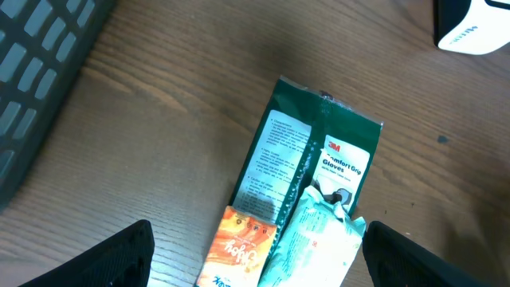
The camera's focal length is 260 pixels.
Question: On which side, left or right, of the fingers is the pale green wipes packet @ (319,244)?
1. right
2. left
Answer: 1

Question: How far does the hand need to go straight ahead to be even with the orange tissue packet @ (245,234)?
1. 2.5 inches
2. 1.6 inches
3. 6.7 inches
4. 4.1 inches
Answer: 4

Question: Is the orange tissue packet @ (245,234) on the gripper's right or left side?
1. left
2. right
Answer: 1

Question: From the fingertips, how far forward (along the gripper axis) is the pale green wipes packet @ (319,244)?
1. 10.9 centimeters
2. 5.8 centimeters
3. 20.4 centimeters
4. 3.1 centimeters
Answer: 1

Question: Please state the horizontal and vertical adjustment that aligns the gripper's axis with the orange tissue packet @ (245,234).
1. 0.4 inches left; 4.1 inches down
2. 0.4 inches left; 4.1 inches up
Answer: 1

